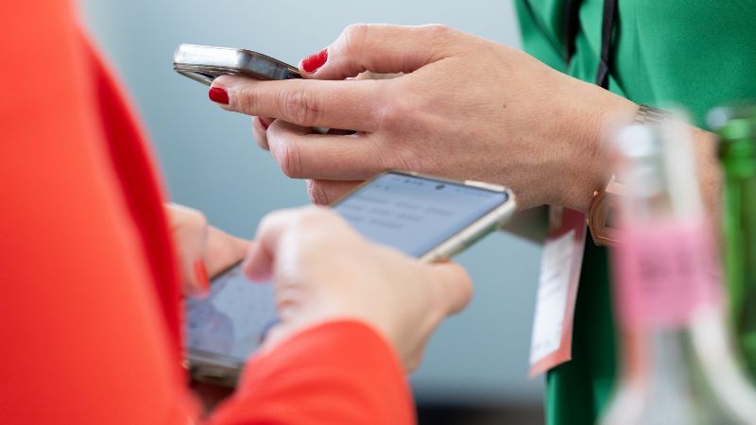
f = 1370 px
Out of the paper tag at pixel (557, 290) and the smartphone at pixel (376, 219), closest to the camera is the smartphone.
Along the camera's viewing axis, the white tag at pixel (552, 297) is 26.7 inches out.
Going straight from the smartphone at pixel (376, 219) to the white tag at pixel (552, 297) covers 7.3 inches.
